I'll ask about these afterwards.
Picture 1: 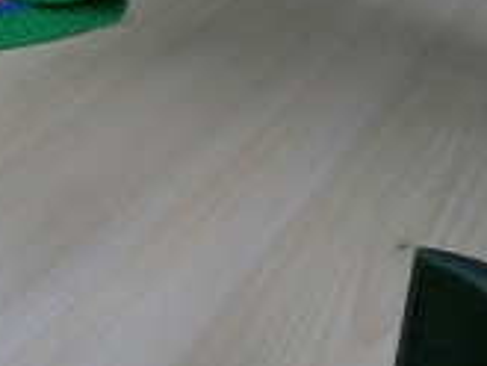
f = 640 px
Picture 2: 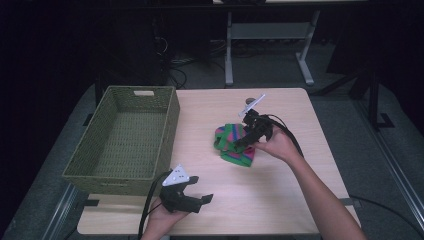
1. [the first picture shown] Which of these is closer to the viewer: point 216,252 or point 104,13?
point 216,252
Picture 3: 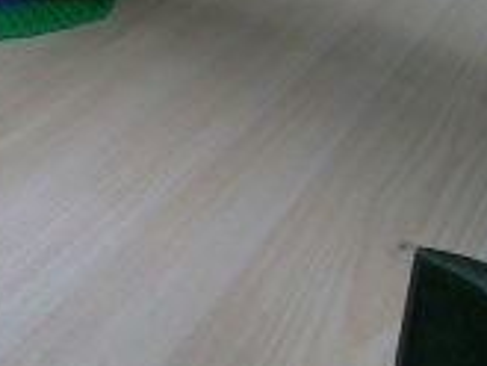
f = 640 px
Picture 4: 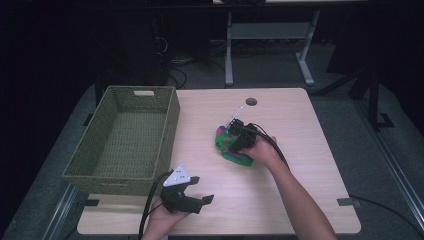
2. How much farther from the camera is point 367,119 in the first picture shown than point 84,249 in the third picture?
9.6 centimetres
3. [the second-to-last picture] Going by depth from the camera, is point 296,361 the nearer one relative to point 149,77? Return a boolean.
true
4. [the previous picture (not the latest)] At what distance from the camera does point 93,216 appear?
18.2 centimetres
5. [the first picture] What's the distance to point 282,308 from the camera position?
18.6 centimetres
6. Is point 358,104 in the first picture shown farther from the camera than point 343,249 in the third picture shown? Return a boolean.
true
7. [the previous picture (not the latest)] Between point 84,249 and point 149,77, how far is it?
8.5 centimetres
